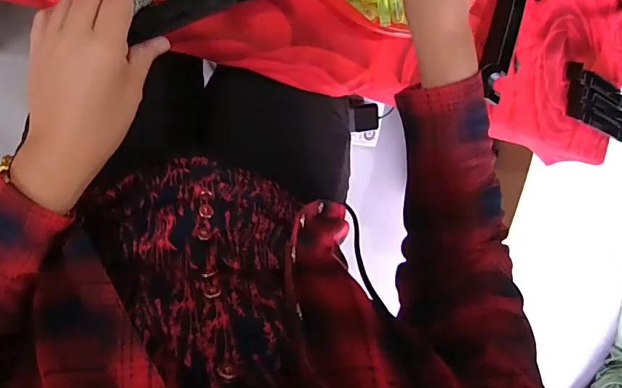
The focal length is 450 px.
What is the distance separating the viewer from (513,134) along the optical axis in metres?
0.554

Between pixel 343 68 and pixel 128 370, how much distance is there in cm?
32.3

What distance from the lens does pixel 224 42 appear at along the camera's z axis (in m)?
0.375

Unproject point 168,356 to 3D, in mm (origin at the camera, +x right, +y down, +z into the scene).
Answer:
(-75, 95, 235)

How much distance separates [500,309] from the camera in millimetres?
307

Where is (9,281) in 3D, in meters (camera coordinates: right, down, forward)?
(-0.203, 0.071, 0.258)

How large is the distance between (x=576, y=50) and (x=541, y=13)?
123 mm

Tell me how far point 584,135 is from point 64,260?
29.10 inches

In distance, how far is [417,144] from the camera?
373 mm

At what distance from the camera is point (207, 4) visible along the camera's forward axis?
12.70 inches

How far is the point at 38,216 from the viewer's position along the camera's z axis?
0.249 metres

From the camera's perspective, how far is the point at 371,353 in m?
0.252

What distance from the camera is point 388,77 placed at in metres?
0.441

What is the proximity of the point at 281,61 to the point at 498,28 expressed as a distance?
27.0cm

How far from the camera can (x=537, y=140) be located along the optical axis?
23.25 inches

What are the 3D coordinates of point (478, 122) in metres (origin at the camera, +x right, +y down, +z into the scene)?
(0.136, -0.051, 0.337)
